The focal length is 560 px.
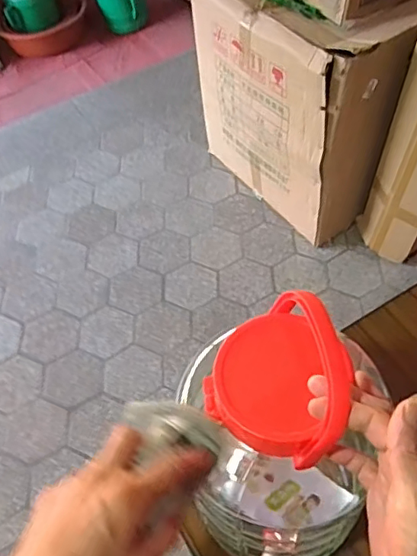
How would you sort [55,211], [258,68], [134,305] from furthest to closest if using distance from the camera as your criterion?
[55,211] → [134,305] → [258,68]

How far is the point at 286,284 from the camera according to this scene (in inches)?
69.04

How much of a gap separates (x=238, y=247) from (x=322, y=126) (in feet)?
1.777

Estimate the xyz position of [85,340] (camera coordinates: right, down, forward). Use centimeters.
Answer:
(-37.3, 18.9, 168.8)

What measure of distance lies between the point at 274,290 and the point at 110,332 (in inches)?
20.64

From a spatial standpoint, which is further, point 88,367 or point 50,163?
point 50,163

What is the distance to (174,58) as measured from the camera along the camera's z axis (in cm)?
255.9

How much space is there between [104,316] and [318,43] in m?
0.979

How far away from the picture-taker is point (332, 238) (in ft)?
5.973

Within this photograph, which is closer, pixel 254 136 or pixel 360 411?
pixel 360 411

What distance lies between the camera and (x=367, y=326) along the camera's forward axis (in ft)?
2.652

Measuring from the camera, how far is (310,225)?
1.741m

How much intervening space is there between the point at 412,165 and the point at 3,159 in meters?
1.583

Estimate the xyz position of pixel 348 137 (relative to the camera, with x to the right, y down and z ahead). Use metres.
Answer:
(0.372, -0.374, 1.478)

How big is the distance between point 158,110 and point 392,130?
1105 mm

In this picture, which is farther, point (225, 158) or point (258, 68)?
point (225, 158)

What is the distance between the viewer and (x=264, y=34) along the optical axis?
1.440 m

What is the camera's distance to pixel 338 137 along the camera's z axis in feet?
4.794

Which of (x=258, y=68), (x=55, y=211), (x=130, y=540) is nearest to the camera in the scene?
(x=130, y=540)

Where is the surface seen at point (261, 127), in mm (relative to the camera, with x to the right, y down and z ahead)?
(164, -460, 1707)

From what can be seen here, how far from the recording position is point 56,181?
2.116 metres

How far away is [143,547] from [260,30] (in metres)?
1.370

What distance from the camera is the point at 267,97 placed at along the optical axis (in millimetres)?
1572
